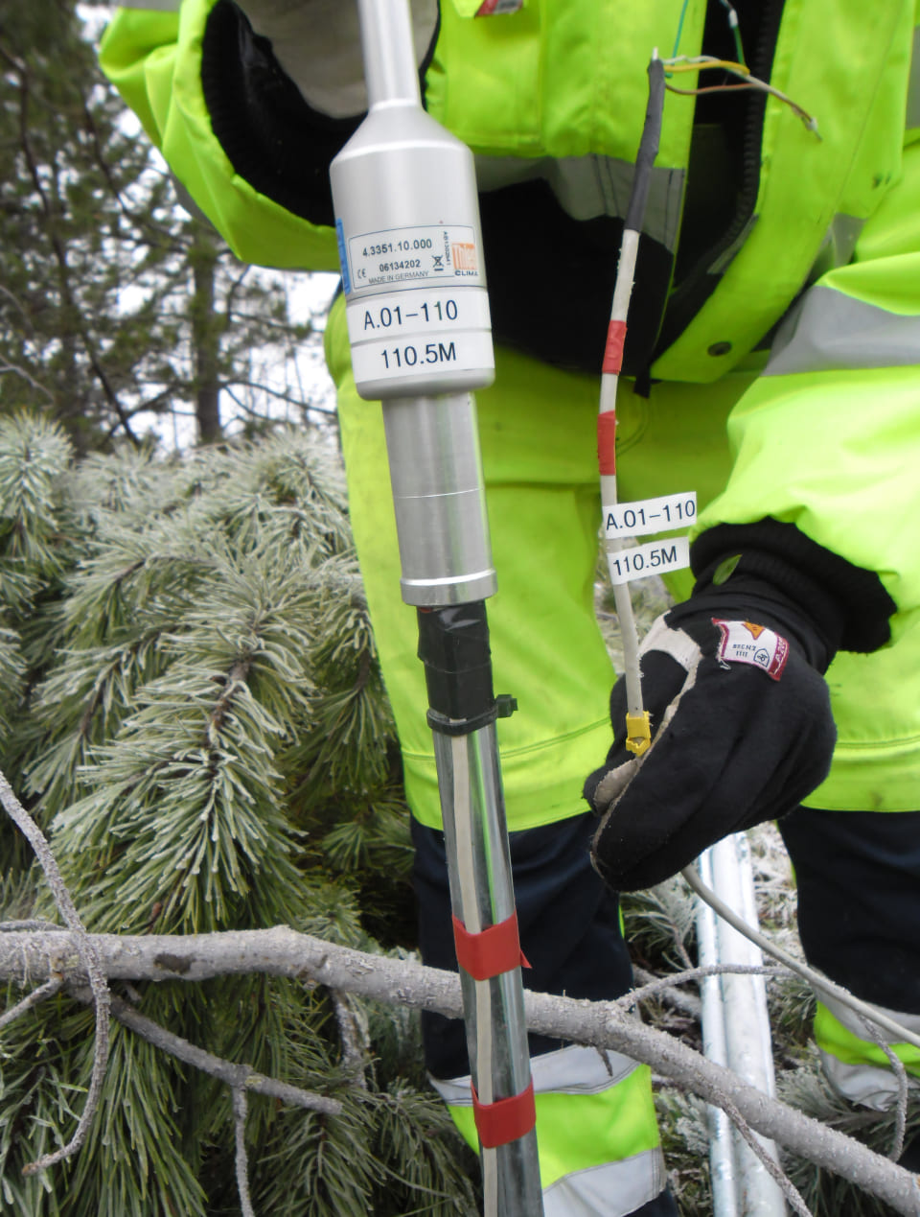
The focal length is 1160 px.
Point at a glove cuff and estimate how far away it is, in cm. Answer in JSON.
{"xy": [800, 580], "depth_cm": 65.1}
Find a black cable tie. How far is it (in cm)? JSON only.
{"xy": [475, 720], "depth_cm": 54.7}
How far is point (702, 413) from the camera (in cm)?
92.9
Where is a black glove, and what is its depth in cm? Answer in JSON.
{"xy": [719, 722], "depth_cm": 59.9}
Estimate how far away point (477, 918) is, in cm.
56.6
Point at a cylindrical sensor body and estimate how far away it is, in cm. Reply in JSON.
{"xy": [412, 257], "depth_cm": 50.7}
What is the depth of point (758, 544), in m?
0.66
